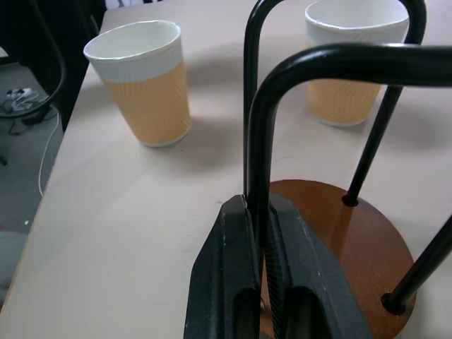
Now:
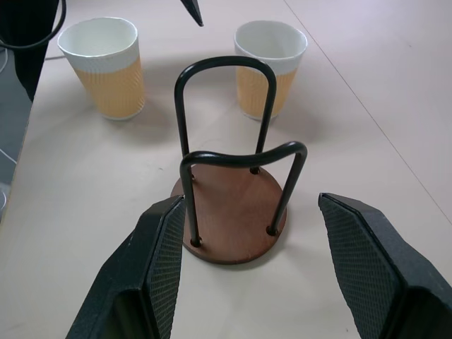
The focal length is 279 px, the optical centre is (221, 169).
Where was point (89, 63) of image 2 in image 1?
[121, 68]
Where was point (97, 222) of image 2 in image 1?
[137, 288]
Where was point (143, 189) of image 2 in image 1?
[200, 233]
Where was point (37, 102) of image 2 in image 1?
[66, 135]
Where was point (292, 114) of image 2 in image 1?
hidden
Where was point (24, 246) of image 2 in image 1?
[33, 332]
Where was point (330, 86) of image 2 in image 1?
hidden
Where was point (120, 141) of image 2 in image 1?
[164, 171]
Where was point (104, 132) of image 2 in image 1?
[144, 161]
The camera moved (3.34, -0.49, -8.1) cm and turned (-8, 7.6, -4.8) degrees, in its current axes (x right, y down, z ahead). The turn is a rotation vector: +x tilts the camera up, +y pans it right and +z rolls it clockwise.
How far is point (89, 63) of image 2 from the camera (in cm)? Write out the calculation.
In image 1: (121, 68)
Lens distortion: small
Corrected for the turn = (121, 68) rotated by (8, -7.6, 4.8) degrees = (80, 2)
Disparity in y = 2 − 63 = -61 px
Pixels from centre = 2 − 169 = -167 px
Depth = (focal length × move down − pixels from centre × move ahead) / disparity = (279 × (-0.49) − (-167) × (-8.1)) / (-61) = (-136.71 − 1352.7) / (-61) = -1489.41 / (-61) = 24.4 cm
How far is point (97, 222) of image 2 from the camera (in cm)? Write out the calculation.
In image 1: (137, 288)
Lens distortion: small
Corrected for the turn = (137, 288) rotated by (8, -7.6, 4.8) degrees = (92, 240)
Disparity in y = 240 − 222 = 18 px
Pixels from centre = 240 − 169 = 71 px
Depth = (focal length × move down − pixels from centre × move ahead) / disparity = (279 × (-0.49) − 71 × (-8.1)) / 18 = (-136.71 − (-575.1)) / 18 = 438.39 / 18 = 24.4 cm
